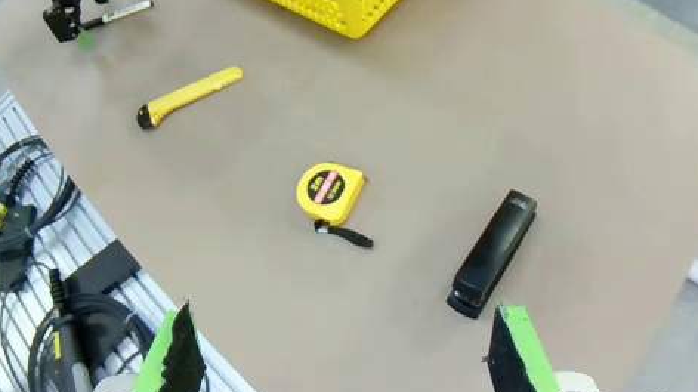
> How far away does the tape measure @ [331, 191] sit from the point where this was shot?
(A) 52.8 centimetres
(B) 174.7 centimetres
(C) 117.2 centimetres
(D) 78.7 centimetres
(A)
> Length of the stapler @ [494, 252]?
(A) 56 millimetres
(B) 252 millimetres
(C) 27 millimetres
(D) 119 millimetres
(D)
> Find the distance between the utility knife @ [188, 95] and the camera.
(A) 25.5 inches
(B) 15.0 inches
(A)
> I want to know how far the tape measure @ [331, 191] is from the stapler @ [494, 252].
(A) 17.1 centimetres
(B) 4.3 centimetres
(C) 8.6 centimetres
(A)
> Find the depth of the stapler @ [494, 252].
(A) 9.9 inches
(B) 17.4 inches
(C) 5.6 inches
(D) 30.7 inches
(B)
